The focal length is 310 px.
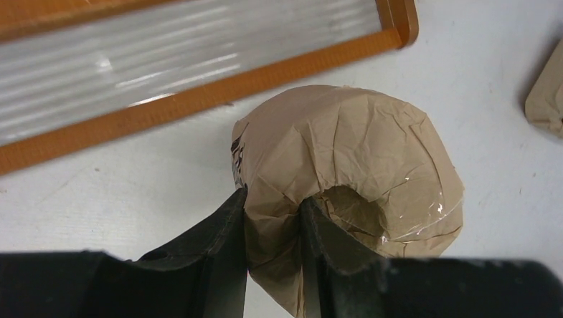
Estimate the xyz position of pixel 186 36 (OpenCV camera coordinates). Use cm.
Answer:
(-8.2, -10.5, 26.7)

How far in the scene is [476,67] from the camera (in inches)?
13.67

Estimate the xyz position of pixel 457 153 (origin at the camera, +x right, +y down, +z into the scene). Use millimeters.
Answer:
(204, -6, 354)

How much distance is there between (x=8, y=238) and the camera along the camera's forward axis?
255mm

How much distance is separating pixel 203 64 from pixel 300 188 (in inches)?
7.53

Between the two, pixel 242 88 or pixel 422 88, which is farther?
pixel 422 88

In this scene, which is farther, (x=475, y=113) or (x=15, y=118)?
(x=475, y=113)

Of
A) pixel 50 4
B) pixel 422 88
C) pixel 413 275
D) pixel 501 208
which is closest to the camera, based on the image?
pixel 413 275

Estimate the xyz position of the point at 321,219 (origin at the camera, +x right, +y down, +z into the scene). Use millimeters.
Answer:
(13, 20, 103)

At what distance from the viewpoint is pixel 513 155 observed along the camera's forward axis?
375mm

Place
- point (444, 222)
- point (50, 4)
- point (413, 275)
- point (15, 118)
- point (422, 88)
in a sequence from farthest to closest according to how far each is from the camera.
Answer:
1. point (422, 88)
2. point (15, 118)
3. point (444, 222)
4. point (50, 4)
5. point (413, 275)

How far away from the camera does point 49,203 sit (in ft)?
0.851

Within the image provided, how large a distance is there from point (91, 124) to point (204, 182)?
0.102 m

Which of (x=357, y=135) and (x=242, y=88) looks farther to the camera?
(x=242, y=88)

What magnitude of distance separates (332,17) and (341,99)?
0.659 feet

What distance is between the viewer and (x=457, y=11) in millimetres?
333

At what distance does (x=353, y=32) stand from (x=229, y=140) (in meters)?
0.161

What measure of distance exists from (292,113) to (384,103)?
4.0cm

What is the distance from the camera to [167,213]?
0.930 feet

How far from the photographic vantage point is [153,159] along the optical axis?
0.275m

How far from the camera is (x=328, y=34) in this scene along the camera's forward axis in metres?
0.299

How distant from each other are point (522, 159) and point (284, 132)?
39.3cm

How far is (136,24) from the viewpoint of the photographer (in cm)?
25.7
